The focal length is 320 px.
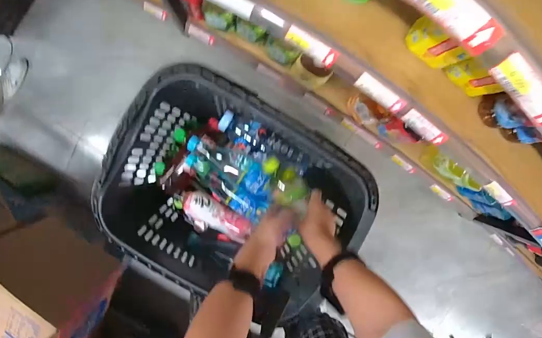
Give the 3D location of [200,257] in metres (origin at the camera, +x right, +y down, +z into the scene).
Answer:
(-0.161, 0.199, 0.695)

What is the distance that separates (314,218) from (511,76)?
0.40 meters

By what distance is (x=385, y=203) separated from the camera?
102.7cm

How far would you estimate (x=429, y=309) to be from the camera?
1106mm

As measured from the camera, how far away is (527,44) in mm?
209

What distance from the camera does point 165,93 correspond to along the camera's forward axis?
0.57 meters

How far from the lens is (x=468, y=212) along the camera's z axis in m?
0.96

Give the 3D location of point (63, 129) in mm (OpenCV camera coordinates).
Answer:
(-738, -151, 958)

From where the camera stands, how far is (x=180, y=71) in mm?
552

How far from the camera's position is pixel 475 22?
0.707 feet

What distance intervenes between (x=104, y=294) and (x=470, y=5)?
0.89 metres

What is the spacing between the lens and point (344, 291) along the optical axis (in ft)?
1.31

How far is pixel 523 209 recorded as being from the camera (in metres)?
0.56

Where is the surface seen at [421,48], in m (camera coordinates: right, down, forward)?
(0.250, -0.211, 0.473)
